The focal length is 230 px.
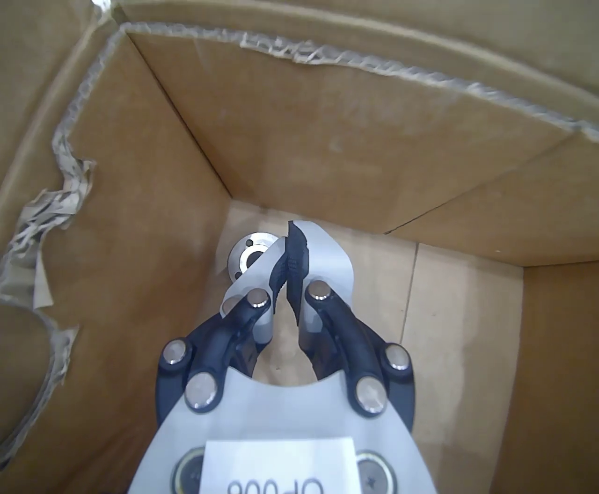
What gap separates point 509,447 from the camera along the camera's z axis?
6.76 inches

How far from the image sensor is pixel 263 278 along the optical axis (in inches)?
3.96

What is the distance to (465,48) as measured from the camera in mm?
63

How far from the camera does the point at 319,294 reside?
0.084 meters

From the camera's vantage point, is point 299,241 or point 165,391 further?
point 299,241

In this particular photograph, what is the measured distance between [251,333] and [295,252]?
0.146ft

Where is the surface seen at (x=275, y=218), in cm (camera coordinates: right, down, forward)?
(-1.4, -2.0, 21.1)

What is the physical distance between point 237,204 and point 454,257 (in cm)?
21.2

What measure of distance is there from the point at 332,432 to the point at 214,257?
0.174m

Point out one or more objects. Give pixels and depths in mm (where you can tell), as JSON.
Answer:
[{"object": "box", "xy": [375, 154]}, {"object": "round metal flange", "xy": [245, 254], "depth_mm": 200}]

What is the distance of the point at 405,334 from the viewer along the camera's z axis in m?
0.193

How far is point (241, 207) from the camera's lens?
214 mm

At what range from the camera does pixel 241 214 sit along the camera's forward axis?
21.2 cm

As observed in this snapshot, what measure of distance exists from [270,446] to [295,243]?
0.080m

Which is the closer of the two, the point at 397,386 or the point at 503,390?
the point at 397,386

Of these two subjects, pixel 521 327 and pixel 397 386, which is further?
pixel 521 327

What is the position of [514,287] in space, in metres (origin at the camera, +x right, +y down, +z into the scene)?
(0.215, 0.045, 0.198)

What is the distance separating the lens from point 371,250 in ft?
0.677
